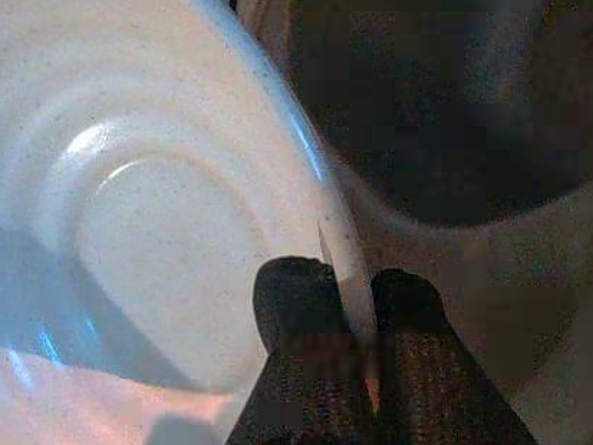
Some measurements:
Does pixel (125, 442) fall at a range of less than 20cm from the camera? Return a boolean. true
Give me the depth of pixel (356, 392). about 6.7cm
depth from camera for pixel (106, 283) about 15.5cm
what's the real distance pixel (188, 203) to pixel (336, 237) about 6.1cm
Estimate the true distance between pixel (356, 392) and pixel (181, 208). about 8.1cm
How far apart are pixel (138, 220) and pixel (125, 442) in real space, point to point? about 6.3cm
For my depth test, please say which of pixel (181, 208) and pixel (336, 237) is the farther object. pixel (181, 208)
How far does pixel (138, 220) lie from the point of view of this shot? about 14.4cm
